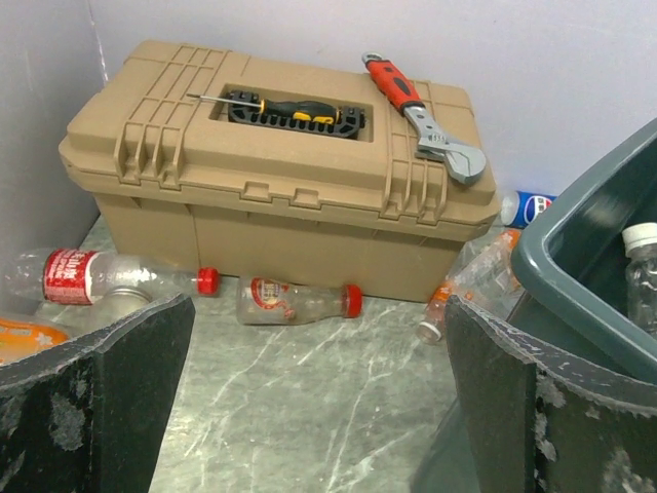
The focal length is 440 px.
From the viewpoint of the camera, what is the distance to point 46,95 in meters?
0.53

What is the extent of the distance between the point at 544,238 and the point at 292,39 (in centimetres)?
51.4

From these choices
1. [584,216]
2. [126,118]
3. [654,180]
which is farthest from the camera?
[126,118]

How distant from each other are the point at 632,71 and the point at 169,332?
0.69 metres

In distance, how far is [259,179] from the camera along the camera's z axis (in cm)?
43.5

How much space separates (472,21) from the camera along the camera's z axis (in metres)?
0.56

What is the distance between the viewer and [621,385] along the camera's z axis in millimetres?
73

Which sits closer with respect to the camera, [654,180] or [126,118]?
[654,180]

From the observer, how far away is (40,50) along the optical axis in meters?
0.51

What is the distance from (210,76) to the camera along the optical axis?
0.50m

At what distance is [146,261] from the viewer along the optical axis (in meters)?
0.54

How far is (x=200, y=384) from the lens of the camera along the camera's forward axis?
482 millimetres

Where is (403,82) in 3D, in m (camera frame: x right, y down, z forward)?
(0.088, -0.190, 0.512)

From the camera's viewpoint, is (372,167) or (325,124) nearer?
(372,167)

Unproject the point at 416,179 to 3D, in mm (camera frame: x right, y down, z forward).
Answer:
(86, -65, 431)

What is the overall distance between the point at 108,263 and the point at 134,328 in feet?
1.51

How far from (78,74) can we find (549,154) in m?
0.69
